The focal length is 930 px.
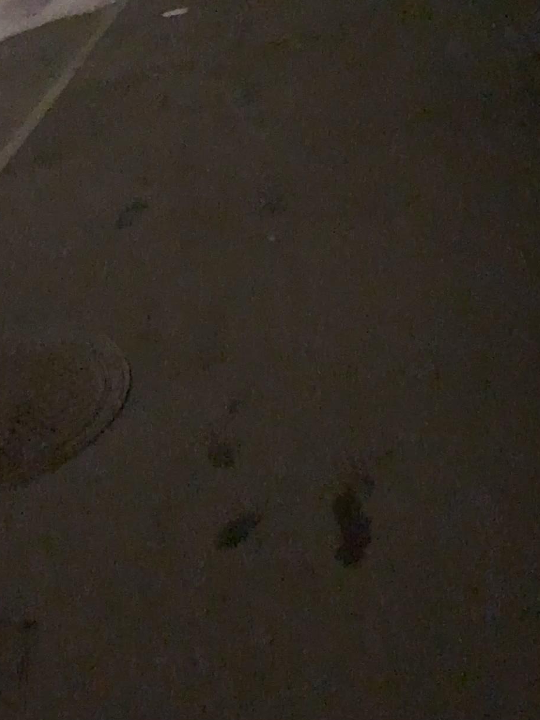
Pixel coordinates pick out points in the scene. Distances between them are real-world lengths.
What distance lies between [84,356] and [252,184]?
1.21m

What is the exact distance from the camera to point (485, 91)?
402 cm

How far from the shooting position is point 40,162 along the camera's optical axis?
13.7 ft

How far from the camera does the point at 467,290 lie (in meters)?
2.60

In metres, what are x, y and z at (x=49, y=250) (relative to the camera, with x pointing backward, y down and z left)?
(-3.32, -0.39, 0.79)

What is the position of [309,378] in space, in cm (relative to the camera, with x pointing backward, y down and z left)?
(-235, 5, -10)

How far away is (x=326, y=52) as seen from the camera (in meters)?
4.92

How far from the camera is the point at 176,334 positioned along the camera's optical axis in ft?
8.70

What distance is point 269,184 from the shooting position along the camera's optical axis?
352 centimetres

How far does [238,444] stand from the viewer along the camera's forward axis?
7.13 feet

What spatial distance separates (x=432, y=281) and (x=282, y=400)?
67 cm

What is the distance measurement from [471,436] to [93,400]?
98cm

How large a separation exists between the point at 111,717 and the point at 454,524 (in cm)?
74

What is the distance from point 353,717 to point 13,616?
703 millimetres

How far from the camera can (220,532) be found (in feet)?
6.35

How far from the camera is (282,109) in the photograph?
4252mm

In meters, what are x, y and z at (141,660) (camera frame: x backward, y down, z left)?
(-1.69, 0.54, 0.23)
